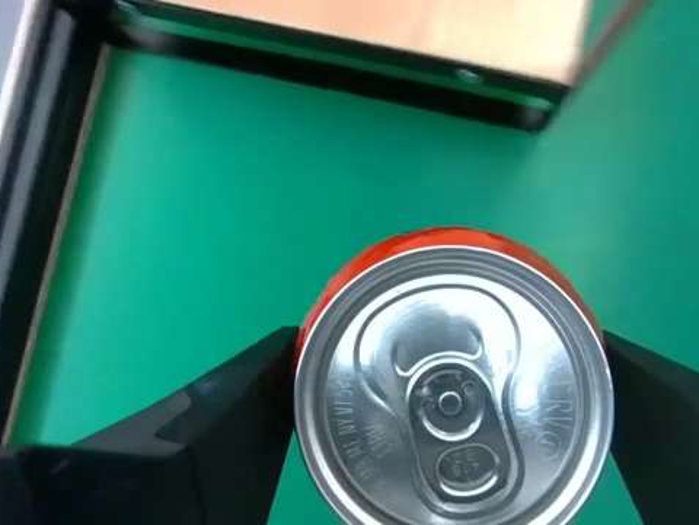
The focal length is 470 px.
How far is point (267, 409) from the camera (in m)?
0.082
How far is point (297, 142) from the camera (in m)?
0.208
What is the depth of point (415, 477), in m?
0.081
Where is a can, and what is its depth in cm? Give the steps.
Position in the image: (453, 400)
Opposite edges: (296, 376), (609, 376)
Span in pixels = 609 - 296 = 313 px
Actual span ≈ 5.4 cm
Distance from the camera = focal length * actual span / span in pixels = 470 * 5.4 / 313 = 8.1 cm
